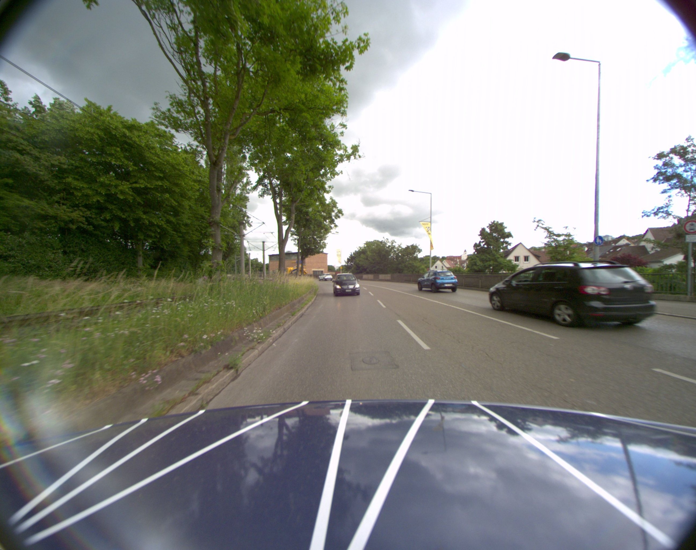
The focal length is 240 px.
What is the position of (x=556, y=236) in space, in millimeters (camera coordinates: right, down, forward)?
(16810, -3341, 19816)

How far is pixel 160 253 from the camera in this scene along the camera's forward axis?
2726 cm

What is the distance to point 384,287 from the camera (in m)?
24.6

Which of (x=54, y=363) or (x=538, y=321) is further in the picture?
(x=538, y=321)

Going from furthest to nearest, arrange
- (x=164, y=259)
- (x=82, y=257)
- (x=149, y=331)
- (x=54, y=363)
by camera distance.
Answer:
(x=164, y=259) → (x=82, y=257) → (x=149, y=331) → (x=54, y=363)

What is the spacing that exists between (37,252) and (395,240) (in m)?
46.4

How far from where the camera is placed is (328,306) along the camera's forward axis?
12.9 meters

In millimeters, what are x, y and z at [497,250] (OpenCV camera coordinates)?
(17681, -3179, 29159)

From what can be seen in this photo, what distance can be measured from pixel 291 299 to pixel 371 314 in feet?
11.0

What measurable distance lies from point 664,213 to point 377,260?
41645 mm

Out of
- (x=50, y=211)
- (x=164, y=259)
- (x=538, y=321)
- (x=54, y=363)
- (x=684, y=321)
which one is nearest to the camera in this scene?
(x=54, y=363)

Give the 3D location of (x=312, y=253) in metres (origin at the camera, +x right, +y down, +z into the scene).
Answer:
(-4.92, -3.21, 32.26)

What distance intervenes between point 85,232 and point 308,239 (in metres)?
18.2

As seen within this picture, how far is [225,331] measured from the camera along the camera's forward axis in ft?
15.2

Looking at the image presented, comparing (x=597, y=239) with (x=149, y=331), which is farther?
(x=597, y=239)

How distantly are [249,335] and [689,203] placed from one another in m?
22.0

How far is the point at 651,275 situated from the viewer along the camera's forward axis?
15.1 feet

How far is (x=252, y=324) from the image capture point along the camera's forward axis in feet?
19.4

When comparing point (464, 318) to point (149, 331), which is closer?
point (149, 331)

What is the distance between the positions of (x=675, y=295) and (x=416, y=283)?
74.3 feet

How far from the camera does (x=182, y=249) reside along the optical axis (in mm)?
26239

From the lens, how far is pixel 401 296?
15788 millimetres

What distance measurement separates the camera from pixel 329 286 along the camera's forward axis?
103ft
